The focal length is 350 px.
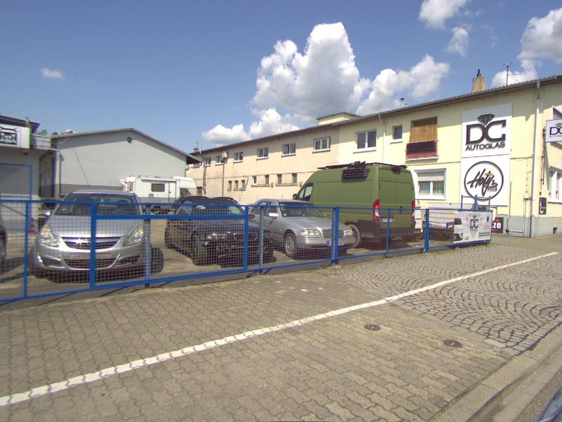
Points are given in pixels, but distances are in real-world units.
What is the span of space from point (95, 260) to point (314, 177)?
8556mm

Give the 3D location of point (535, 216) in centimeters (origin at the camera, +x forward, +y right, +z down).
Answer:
(1615, 1221, 25)

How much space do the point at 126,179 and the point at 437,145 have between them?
873 inches

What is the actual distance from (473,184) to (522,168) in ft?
8.11

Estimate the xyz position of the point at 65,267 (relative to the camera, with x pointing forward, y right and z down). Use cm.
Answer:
(540, -321, 81)

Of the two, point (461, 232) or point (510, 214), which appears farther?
point (510, 214)

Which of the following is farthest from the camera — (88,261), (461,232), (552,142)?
(552,142)

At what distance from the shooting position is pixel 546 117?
1599 cm

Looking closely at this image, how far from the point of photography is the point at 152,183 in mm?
26486

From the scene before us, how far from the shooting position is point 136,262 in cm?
594

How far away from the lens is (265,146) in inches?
1348

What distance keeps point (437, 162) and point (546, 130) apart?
17.9ft

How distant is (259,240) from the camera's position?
24.9 ft

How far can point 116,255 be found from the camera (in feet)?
18.5

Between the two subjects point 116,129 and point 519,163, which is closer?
point 519,163

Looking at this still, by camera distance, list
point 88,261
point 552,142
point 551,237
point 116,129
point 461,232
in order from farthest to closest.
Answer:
point 116,129, point 552,142, point 551,237, point 461,232, point 88,261

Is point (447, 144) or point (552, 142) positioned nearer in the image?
point (552, 142)

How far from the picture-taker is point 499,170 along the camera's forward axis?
17.4 meters

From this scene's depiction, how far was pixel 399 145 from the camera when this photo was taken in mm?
22153

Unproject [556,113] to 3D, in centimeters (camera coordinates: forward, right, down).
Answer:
(1728, 1425, -483)

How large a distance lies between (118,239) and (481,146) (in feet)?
61.9

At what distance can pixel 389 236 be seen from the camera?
33.5 ft

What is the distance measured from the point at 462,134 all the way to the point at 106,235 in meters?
19.4
